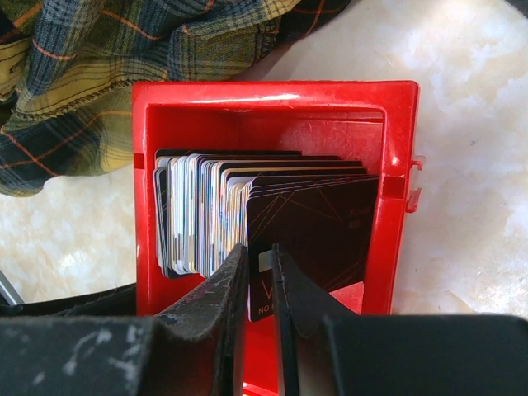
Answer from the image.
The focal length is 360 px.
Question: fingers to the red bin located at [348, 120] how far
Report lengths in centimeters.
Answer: 9.1 centimeters

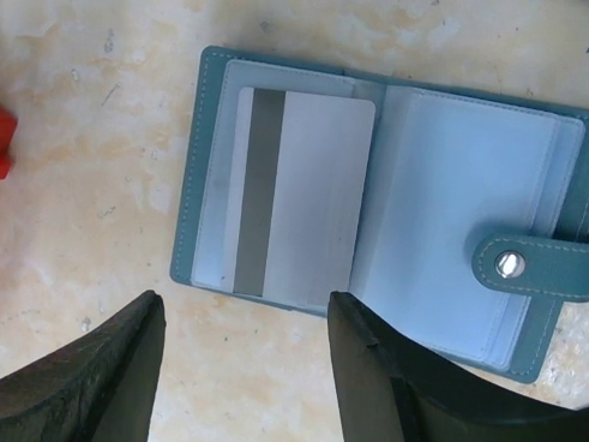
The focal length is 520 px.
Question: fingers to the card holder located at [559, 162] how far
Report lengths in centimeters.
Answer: 12.1 centimeters

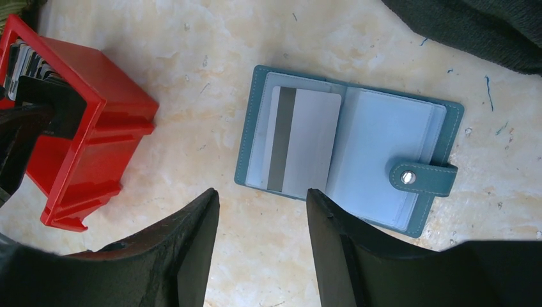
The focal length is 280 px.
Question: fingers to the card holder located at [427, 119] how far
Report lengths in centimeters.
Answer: 13.0 centimeters

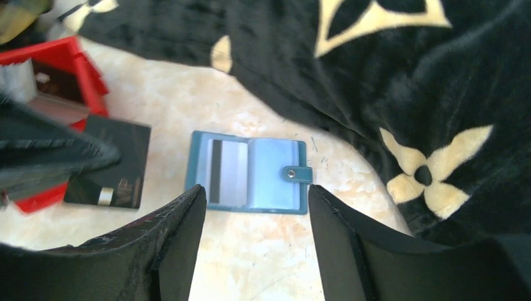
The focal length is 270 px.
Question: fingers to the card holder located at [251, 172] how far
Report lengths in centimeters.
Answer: 21.1 centimeters

